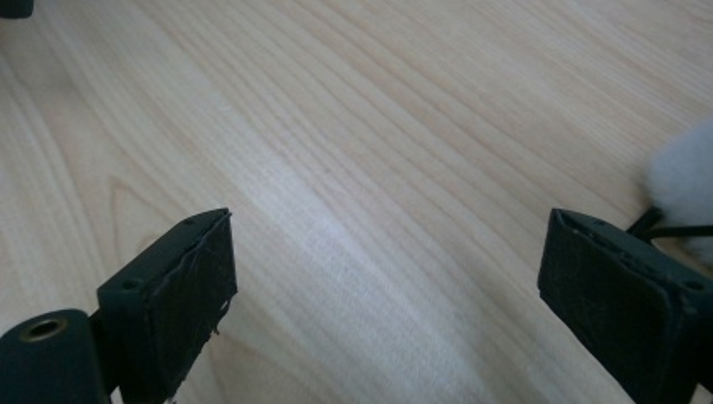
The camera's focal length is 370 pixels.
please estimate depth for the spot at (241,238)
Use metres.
roughly 0.127 metres
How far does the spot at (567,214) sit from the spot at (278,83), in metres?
roughly 0.129 metres
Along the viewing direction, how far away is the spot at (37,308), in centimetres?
roughly 11.5 centimetres
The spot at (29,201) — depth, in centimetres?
roughly 13.4 centimetres
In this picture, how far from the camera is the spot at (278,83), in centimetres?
roughly 16.4 centimetres
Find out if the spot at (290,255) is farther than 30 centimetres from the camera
no
